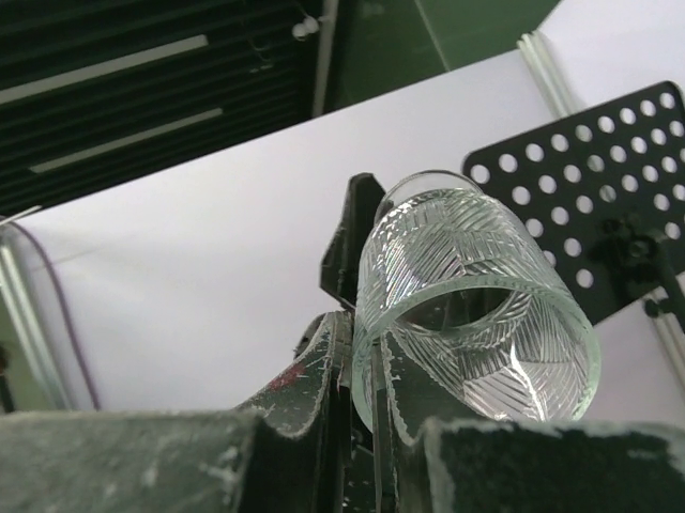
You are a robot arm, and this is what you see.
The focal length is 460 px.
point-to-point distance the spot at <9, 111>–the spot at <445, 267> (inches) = 107
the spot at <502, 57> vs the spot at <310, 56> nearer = spot at <502, 57>
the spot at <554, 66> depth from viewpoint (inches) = 34
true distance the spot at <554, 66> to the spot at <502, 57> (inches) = 4
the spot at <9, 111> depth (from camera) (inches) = 88
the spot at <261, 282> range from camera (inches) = 32
